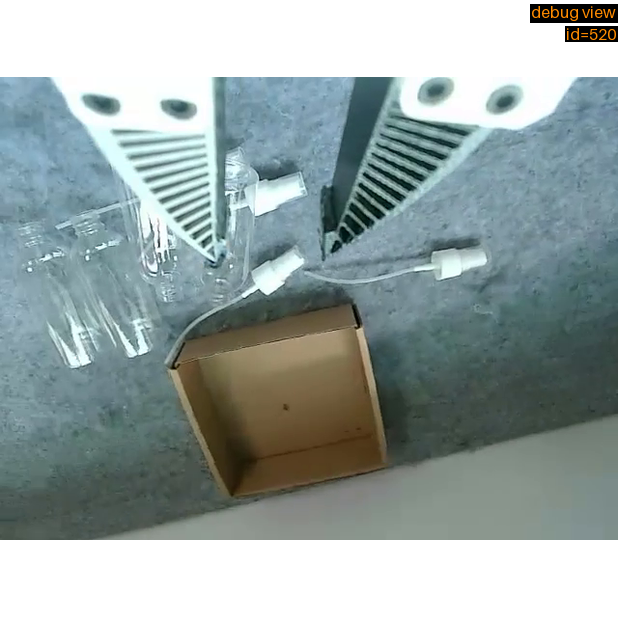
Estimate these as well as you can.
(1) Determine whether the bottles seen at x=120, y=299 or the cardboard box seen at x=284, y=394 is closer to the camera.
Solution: the bottles
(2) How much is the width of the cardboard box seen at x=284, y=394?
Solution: 15.6 centimetres
